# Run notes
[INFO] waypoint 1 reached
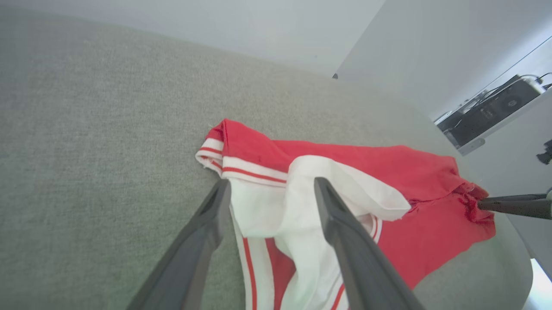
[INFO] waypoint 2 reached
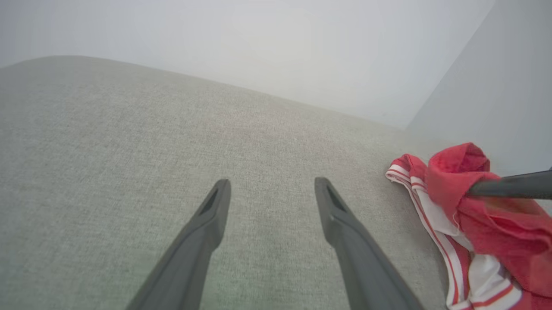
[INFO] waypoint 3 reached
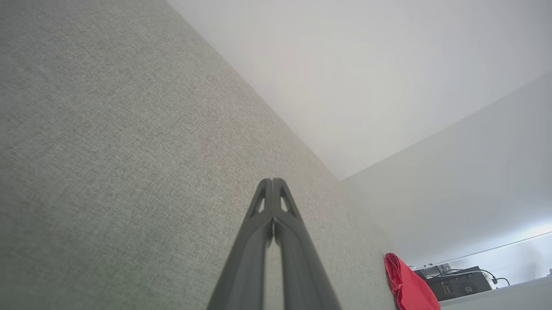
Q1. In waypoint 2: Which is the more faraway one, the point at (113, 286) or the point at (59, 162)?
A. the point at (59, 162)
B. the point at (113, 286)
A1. A.

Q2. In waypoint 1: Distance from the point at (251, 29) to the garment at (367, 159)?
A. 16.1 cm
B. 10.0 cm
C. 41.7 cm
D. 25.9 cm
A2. C.

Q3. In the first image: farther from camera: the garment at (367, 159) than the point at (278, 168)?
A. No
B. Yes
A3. B.

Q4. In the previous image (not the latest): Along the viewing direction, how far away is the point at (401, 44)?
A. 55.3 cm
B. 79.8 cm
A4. A.

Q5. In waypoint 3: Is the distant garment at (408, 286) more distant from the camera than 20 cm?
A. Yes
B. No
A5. A.

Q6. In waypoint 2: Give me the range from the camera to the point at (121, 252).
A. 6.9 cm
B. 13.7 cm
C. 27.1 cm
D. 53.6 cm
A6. B.

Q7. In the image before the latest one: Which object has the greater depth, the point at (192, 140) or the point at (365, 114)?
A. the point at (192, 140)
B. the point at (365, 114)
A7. B.

